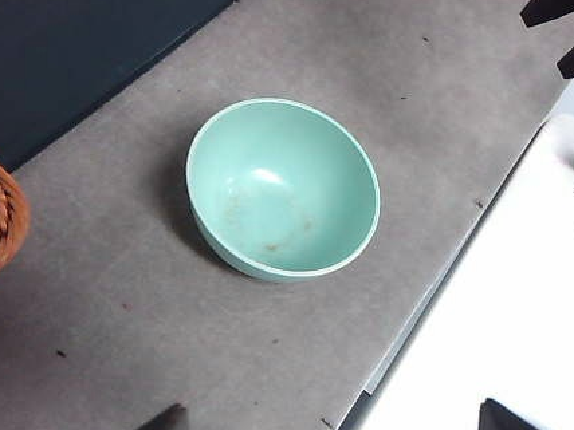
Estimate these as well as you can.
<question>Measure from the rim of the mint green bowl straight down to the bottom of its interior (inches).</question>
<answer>2.0</answer>
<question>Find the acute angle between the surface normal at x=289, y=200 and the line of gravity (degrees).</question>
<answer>22</answer>
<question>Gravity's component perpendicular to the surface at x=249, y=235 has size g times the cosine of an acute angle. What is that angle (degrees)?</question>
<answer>6</answer>
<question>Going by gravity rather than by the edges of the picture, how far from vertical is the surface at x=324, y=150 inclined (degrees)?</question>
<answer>25</answer>
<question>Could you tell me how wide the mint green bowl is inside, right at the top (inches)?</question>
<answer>4.5</answer>
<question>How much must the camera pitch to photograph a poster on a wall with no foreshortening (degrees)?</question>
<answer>58</answer>
